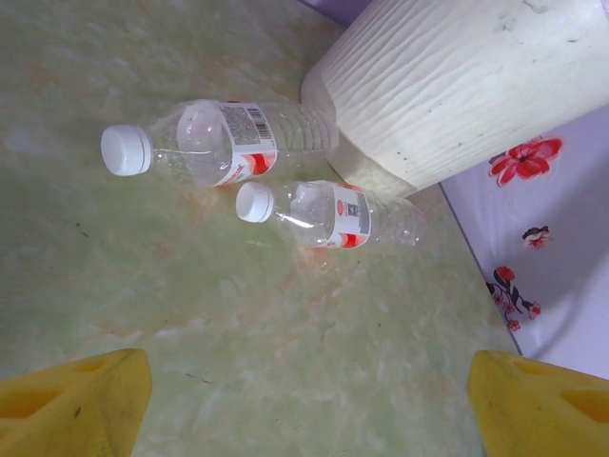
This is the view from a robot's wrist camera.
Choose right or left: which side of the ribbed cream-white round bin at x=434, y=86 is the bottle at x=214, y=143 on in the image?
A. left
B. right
A.
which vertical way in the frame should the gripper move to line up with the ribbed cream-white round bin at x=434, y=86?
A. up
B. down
A.
